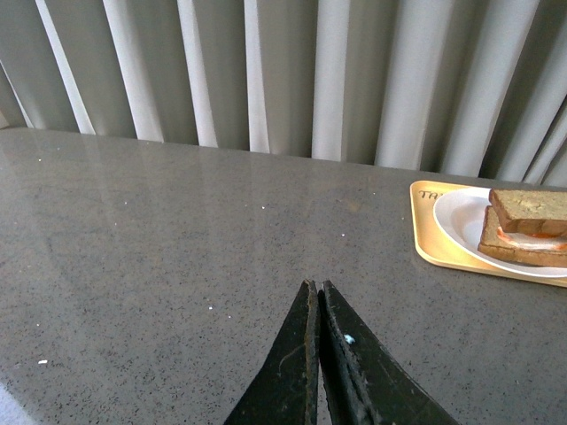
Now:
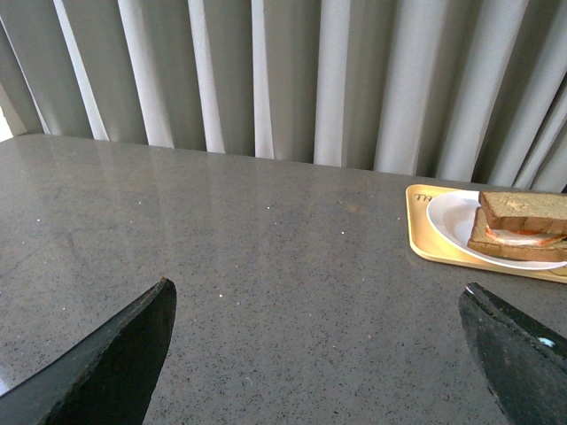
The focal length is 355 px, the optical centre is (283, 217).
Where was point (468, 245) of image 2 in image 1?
[478, 249]
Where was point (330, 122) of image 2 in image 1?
[329, 114]
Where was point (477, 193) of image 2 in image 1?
[487, 191]
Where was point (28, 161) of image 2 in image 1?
[9, 158]
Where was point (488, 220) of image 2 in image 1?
[501, 222]
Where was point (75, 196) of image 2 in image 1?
[57, 195]
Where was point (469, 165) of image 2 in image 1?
[477, 159]
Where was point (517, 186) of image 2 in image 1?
[528, 181]
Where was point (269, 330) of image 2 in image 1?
[263, 348]
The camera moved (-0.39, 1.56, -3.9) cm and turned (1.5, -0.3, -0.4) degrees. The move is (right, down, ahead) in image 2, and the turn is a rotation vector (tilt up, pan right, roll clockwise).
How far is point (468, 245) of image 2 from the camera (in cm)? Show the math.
Same point in image 1: (478, 249)
Lens distortion: small
Without the rotation = (478, 249) rotated by (-1.5, 0.3, 0.4) degrees = (481, 260)
Shift in y = 260 - 245 = 15 px
Pixels from centre = 260 - 217 = 43 px
Depth = (focal length · move down - pixels from centre · move ahead) / shift = (355 · 1.56 - 43 · (-3.9)) / 15 = (553.8 - (-167.7)) / 15 = 721.5 / 15 = 48.1 cm
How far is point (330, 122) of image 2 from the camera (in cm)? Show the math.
Same point in image 1: (329, 114)
Lens distortion: small
Without the rotation = (329, 114) rotated by (-1.5, 0.3, 0.4) degrees = (331, 124)
Shift in y = 124 - 122 = 2 px, too small to triangulate
Depth ≈ 70.0 cm
